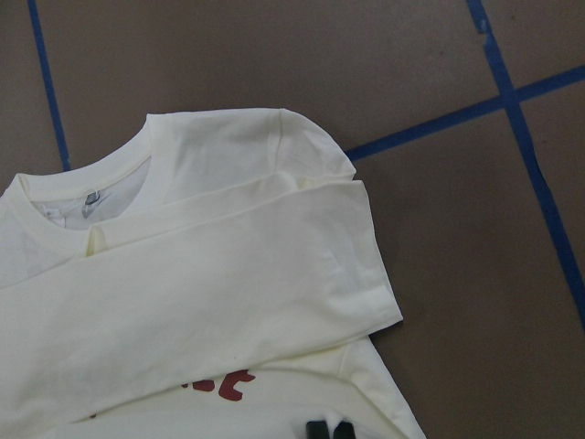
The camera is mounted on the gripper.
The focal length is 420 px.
The depth of pixel column 437, row 394 is 0.314 m.
The actual distance between pixel column 99, row 344 and pixel column 417, row 316 is close to 0.289 m.
Taking pixel column 363, row 244 as the reference, pixel column 99, row 344 is farther away by 0.065 m.
Measured from the camera, pixel column 72, row 281 is 0.408 m away.
The z-distance from the camera to pixel column 262, row 270 is 0.356 m.
The 3D distance between pixel column 363, row 244 and pixel column 437, row 394 comes to 0.123 m.
